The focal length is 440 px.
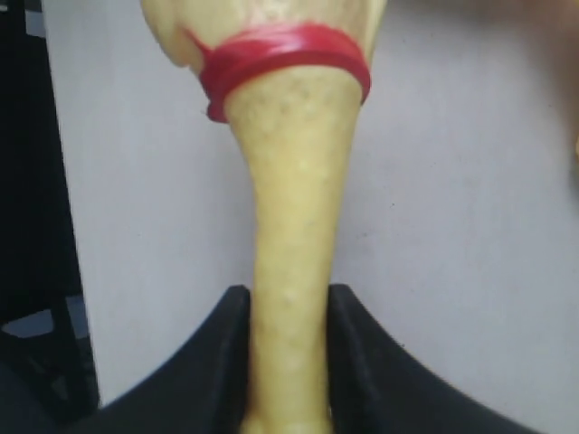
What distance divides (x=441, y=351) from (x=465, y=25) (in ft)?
0.73

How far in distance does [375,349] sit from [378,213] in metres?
0.23

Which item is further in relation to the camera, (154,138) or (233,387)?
(154,138)

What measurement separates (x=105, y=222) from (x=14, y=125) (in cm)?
9.9

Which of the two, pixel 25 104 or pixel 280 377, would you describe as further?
pixel 25 104

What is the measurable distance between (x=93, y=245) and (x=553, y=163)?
0.32m

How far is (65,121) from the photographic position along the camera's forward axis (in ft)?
1.03

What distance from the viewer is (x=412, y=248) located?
0.31m

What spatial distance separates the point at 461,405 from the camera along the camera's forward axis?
0.07 metres

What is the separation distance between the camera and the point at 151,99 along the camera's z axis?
0.31 meters

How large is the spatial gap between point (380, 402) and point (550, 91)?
0.31 m

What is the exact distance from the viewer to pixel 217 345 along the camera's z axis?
0.09 m

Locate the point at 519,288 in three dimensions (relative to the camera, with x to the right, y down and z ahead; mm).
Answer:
(158, 62, 307)

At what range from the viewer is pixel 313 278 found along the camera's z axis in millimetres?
93

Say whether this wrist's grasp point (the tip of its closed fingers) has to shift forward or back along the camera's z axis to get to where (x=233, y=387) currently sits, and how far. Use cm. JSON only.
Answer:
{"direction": "back", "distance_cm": 3.1}

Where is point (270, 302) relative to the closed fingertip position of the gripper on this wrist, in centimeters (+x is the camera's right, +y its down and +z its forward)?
(-0.3, -1.0, -2.8)

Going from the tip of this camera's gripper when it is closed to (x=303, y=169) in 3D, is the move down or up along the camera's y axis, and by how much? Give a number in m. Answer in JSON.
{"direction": "up", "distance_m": 0.038}

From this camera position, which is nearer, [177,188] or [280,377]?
[280,377]

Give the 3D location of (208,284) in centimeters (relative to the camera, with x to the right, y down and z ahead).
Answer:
(-5.6, 6.1, 31.4)

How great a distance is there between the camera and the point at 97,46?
0.31 metres

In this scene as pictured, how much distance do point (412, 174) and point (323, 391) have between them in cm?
23.3

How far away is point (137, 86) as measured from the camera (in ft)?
1.03

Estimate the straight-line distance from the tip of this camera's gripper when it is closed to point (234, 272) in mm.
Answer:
198

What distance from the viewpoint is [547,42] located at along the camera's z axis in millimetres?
304

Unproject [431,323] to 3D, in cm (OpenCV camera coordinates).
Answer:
(9.9, 8.7, 30.9)
